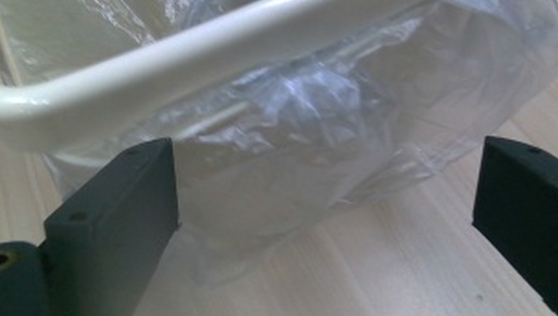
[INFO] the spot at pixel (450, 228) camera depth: 0.224 m.
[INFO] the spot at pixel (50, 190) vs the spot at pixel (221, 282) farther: The spot at pixel (50, 190).
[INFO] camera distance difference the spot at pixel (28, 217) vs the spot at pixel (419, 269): 0.039 m.
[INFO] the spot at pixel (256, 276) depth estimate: 0.225 m.
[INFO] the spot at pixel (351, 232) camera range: 0.229 m.
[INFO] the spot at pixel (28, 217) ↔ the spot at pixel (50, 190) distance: 0.020 m.
